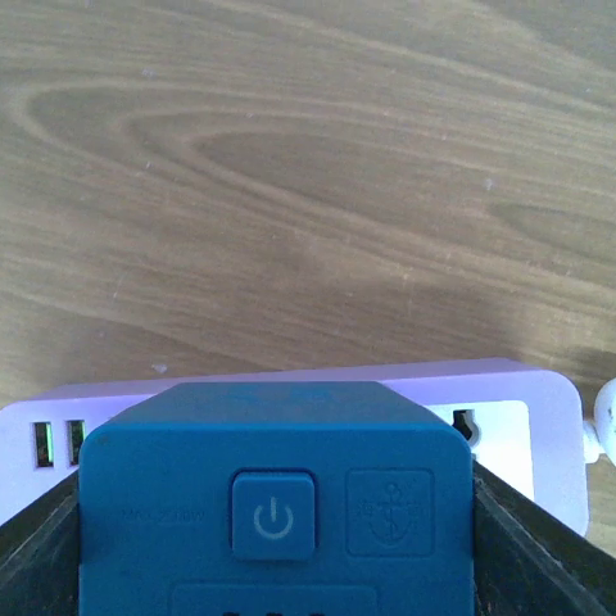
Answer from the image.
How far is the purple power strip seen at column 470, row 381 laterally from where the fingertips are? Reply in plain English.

About 5.1 cm to the right, I think.

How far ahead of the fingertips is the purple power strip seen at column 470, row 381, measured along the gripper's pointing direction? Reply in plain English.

About 3.9 cm, forward only.

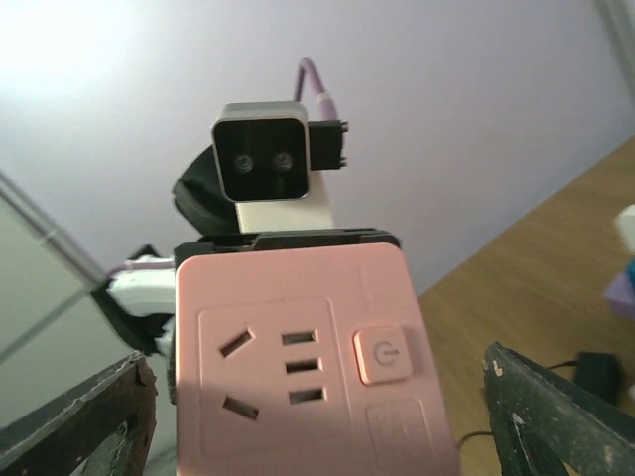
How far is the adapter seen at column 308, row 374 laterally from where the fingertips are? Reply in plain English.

About 0.3 cm to the left, I think.

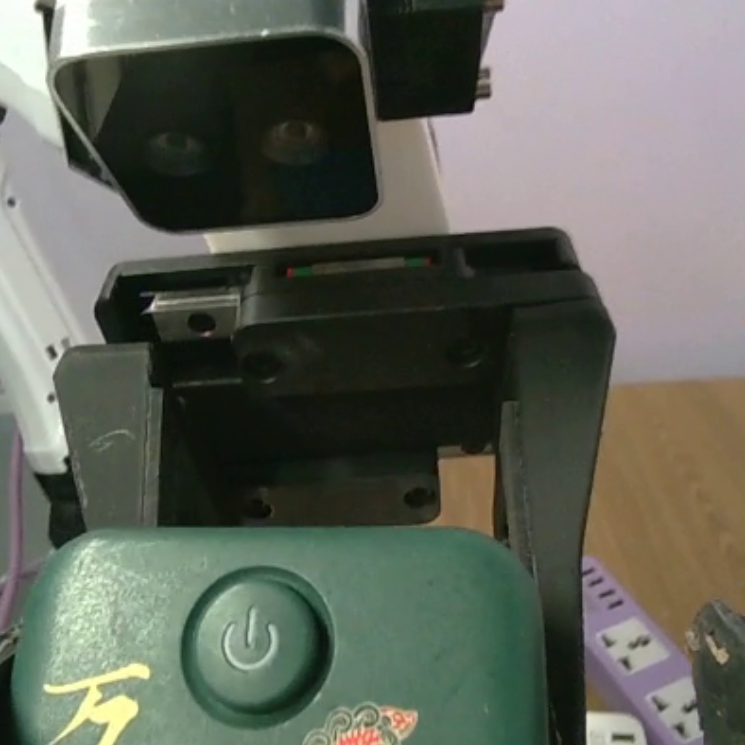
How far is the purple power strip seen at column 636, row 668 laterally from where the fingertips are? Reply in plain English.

About 15.8 cm to the right, I think.

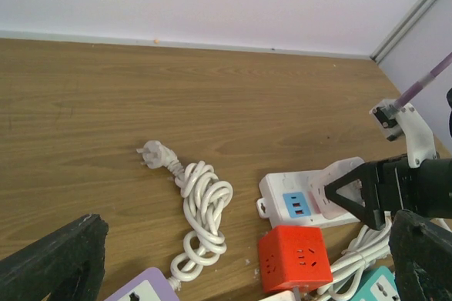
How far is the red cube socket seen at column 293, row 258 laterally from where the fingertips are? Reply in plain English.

About 5.0 cm to the right, I think.

